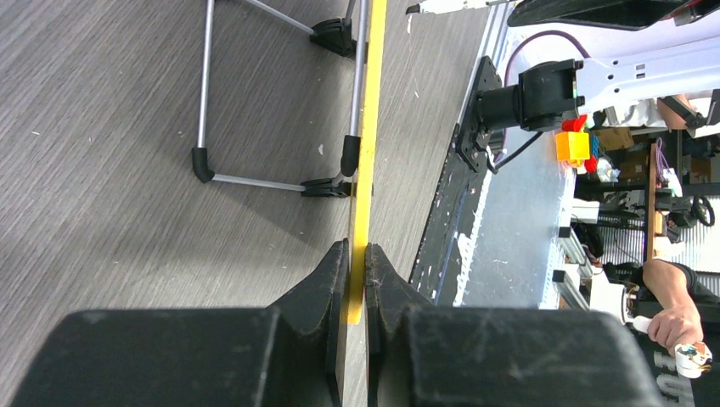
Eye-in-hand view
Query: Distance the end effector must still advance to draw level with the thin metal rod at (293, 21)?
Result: 25.9 cm
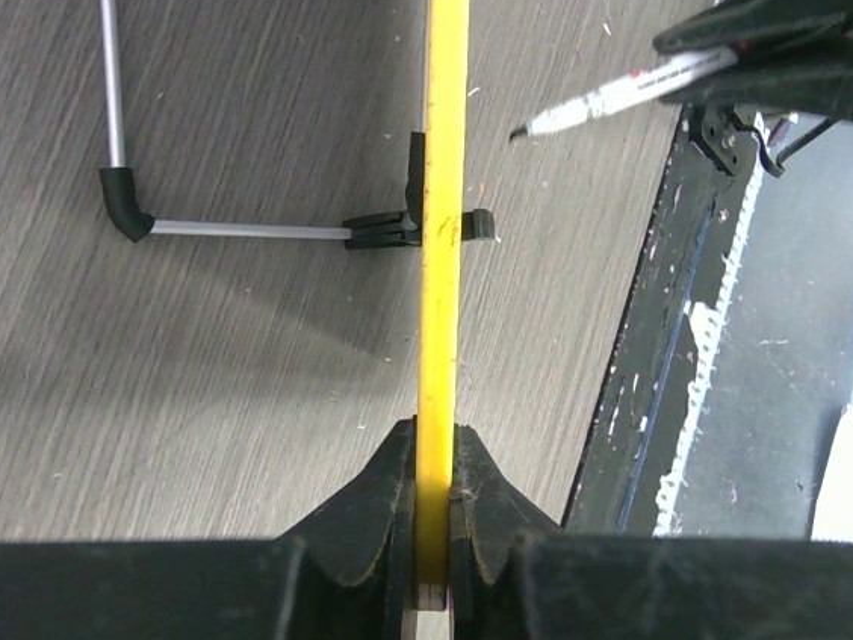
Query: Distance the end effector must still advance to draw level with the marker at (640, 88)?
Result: 13.2 cm
